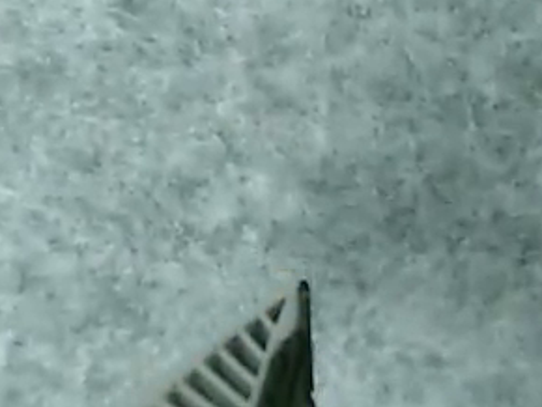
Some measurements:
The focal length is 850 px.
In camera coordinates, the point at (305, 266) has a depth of 5.6 in.
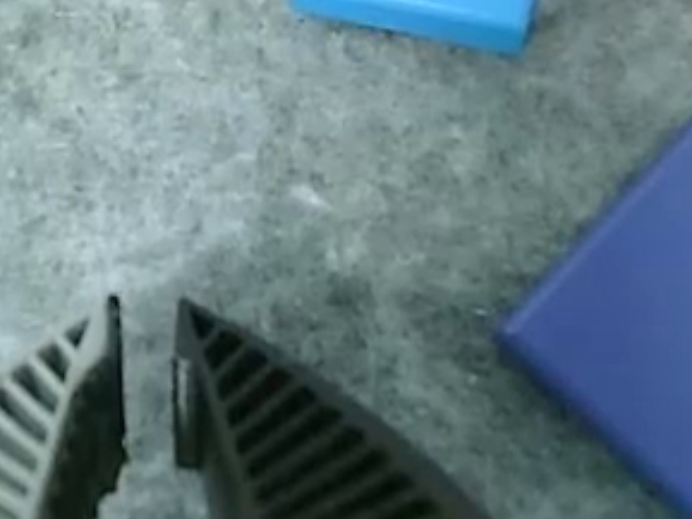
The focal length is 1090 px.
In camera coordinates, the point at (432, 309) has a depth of 6.4 in.
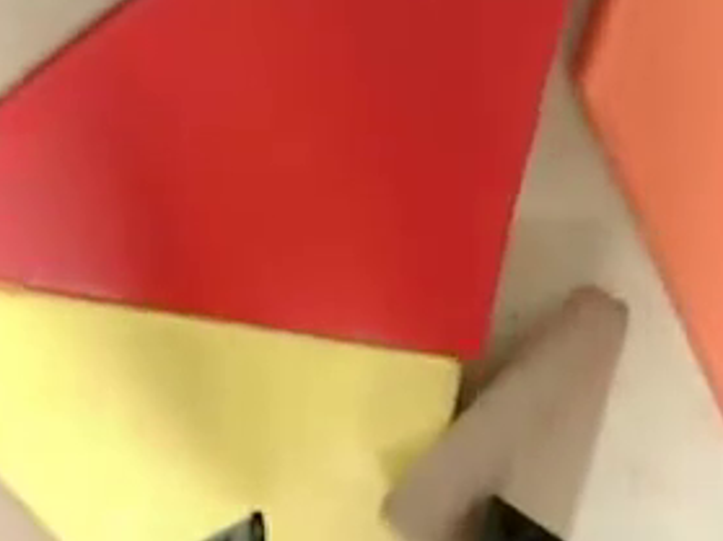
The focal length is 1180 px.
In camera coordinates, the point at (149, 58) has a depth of 4.1 in.
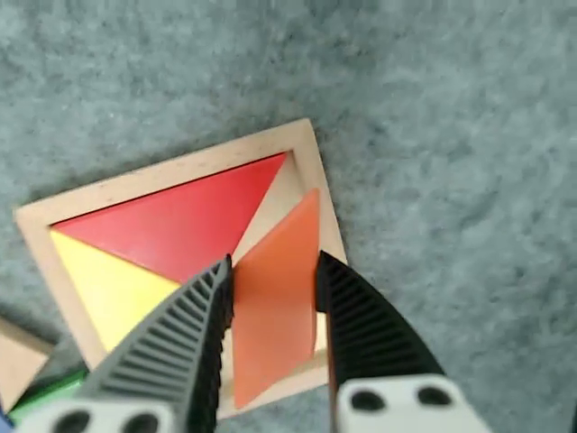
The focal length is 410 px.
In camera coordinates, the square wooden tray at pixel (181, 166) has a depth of 5.7 in.
